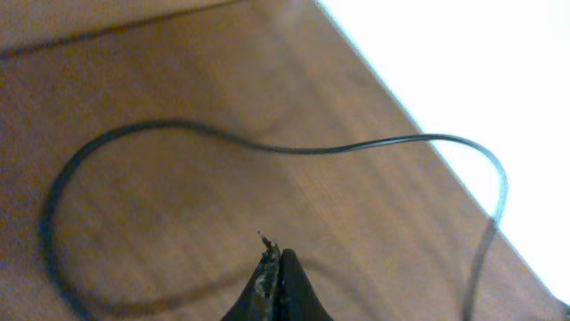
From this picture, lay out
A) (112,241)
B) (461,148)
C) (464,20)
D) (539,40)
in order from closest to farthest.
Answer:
(112,241) < (539,40) < (464,20) < (461,148)

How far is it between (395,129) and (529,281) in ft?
0.597

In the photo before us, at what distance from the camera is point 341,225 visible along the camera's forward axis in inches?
7.36

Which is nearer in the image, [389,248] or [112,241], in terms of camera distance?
[112,241]

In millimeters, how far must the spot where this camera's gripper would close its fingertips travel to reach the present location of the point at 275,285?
28

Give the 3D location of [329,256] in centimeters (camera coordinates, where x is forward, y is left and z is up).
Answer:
(17.4, -2.6, -5.7)

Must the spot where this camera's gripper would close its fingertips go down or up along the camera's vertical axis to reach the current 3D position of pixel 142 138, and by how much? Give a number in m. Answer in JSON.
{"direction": "up", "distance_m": 0.045}

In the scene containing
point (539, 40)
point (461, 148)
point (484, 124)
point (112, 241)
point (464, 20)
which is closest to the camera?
point (112, 241)

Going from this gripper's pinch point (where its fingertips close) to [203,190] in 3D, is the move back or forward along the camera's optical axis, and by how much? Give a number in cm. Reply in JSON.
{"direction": "forward", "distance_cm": 5.9}

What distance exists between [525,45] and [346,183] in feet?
0.493

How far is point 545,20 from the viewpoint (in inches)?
7.07

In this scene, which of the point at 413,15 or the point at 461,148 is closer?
the point at 413,15

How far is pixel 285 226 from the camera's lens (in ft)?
0.550

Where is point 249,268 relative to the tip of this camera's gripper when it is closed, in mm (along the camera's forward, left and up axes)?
(54, 18, -22)

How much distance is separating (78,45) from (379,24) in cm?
21.9

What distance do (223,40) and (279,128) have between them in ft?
0.243

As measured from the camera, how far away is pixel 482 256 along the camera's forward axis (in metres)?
0.240

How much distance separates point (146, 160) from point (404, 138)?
0.203m

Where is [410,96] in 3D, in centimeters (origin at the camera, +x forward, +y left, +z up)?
(25.9, -11.2, 5.8)

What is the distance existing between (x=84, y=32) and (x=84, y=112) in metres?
0.049

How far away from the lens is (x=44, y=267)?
0.373 ft

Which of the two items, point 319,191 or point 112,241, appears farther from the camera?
point 319,191

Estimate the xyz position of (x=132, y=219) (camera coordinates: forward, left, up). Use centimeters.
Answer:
(13.4, 7.1, -2.7)

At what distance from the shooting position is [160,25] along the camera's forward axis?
0.181m

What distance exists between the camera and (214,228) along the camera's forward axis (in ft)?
0.490

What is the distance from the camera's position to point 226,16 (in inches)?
8.31

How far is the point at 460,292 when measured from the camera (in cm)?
21.3
